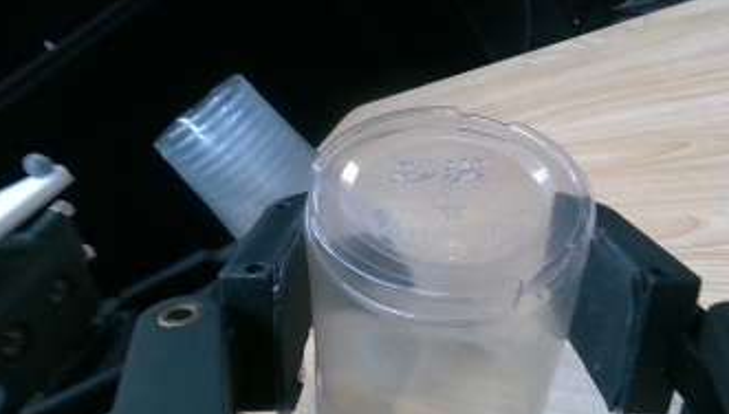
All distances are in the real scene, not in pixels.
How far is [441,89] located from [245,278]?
554mm

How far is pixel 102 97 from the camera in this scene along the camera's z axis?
3.601 ft

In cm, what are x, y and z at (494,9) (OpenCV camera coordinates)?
(40.9, -61.9, 148.4)

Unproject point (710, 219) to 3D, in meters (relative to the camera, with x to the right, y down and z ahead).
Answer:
(0.172, 0.006, 0.229)

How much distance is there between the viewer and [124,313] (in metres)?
0.169

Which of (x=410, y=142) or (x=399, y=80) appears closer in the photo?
(x=410, y=142)

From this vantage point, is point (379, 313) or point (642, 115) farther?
point (642, 115)

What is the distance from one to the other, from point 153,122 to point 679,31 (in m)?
1.095

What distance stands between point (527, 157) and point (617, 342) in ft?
0.119

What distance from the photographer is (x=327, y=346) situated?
0.086m

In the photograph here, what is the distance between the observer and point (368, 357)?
0.260ft

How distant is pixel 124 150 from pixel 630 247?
1208 millimetres

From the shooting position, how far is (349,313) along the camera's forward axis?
0.253 ft

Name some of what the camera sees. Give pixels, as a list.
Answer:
- clear plastic cup (448, 210)

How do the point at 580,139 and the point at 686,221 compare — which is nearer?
the point at 686,221

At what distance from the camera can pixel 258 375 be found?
3.04 inches

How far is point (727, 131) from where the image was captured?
0.857 feet

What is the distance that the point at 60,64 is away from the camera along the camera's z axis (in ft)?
3.466
